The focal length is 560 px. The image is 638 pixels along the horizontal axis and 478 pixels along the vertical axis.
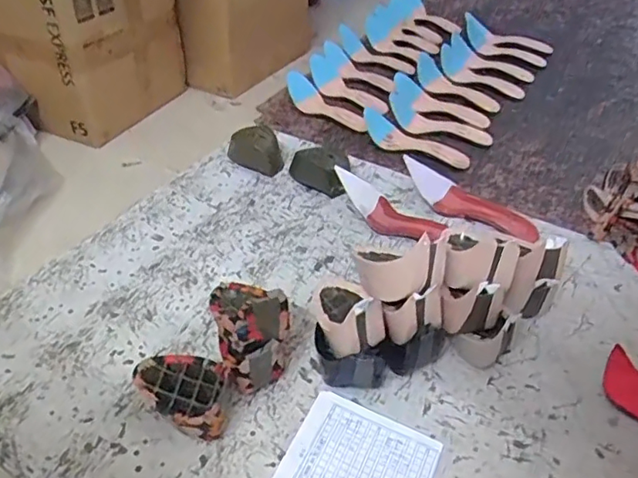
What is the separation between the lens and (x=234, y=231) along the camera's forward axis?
2.924 ft

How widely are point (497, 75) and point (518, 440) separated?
3.198 ft

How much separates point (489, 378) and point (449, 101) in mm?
745

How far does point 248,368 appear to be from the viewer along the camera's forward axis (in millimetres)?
617

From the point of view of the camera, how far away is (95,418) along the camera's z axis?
0.628 meters

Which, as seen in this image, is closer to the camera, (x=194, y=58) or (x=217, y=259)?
(x=217, y=259)

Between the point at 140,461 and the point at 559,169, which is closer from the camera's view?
the point at 140,461

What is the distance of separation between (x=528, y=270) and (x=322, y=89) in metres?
0.700

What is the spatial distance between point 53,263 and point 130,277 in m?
0.122

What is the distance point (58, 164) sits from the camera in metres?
1.028

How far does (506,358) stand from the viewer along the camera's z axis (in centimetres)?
72.0

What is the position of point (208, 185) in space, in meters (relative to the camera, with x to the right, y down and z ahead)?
(-0.195, -0.095, 0.981)

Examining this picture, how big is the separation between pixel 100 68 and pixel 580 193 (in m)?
0.892

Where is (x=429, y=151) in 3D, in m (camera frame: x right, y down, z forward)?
(0.212, -0.168, 1.078)

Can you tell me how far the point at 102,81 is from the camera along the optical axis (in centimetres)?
101.8

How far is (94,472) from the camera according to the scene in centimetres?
58.2

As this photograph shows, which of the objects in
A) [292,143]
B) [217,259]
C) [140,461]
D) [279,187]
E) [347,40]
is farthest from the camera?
[347,40]

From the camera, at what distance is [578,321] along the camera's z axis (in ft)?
2.552

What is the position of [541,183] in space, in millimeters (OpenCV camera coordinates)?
(414, -104, 1049)

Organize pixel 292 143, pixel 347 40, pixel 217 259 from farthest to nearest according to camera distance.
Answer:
pixel 347 40
pixel 292 143
pixel 217 259

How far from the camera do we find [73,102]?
101.6cm

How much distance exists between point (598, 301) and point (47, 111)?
39.97 inches

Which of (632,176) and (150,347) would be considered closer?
(150,347)
